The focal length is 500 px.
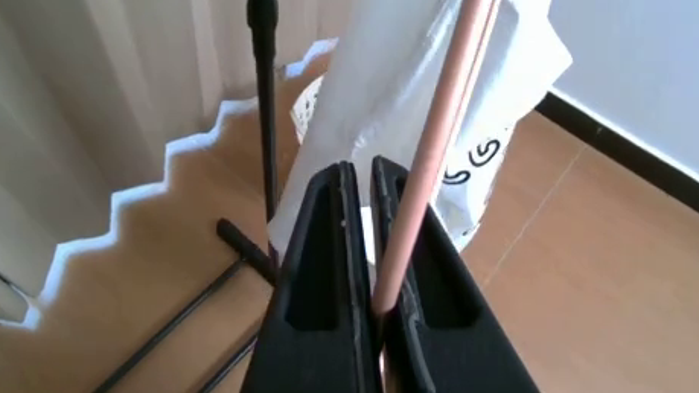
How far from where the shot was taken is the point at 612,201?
4.233 ft

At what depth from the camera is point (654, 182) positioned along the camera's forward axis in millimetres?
1300

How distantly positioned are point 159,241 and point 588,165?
1.121m

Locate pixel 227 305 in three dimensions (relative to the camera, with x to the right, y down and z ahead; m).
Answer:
(-0.277, 0.245, 1.109)

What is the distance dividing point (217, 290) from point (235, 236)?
0.133 m

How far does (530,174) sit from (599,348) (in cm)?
45.6

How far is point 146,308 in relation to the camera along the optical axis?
1088 millimetres

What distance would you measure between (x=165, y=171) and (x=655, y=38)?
1163 millimetres

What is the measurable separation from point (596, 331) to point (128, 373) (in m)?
1.009

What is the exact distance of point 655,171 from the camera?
1.281 meters

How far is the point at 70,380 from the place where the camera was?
3.280ft

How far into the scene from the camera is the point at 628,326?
1.113m

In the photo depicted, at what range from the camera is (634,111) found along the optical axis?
124.0 centimetres

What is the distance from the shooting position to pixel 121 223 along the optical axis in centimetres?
118.1

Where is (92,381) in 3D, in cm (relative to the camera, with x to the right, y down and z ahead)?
(-53.9, 38.7, 100.2)

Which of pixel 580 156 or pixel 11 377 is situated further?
pixel 580 156

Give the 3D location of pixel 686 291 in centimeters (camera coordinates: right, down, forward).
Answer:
(76.4, 21.7, 116.3)

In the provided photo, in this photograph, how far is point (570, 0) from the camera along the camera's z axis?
1.179m

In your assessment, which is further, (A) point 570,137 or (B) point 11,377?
(A) point 570,137

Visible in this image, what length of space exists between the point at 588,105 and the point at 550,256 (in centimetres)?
42.1
